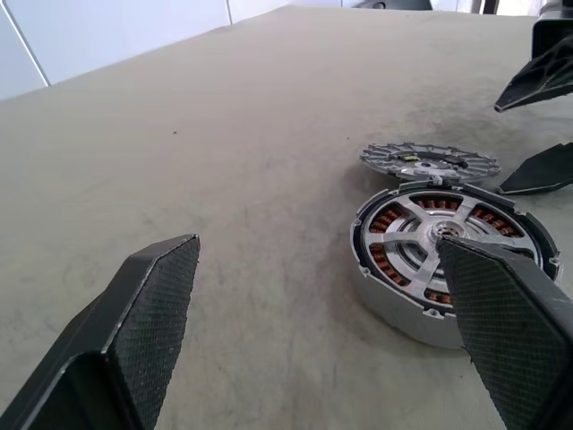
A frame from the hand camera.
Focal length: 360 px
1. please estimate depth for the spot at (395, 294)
0.146 metres
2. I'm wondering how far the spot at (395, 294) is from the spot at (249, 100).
0.307 metres
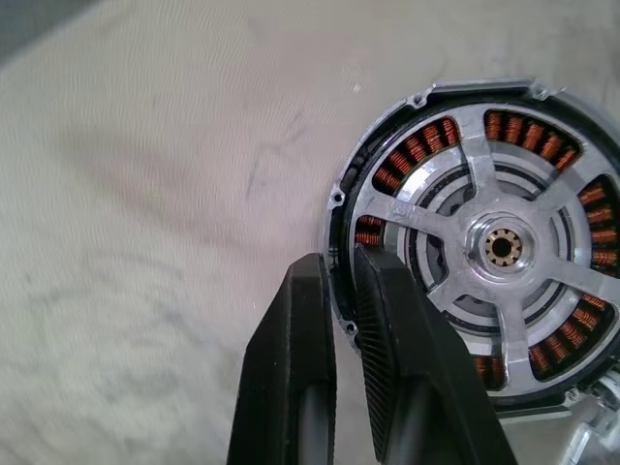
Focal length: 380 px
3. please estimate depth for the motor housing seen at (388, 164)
0.114 metres
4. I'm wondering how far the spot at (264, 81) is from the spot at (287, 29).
0.018 metres
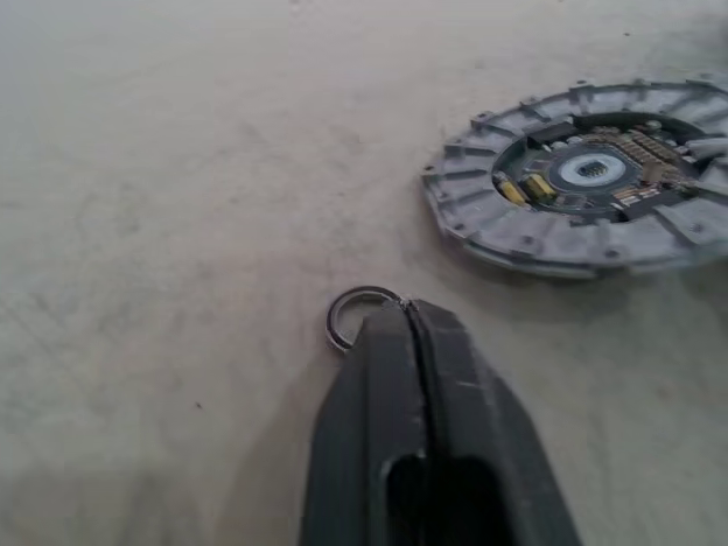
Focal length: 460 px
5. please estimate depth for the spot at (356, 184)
0.142 metres
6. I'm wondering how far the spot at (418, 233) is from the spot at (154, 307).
0.071 metres
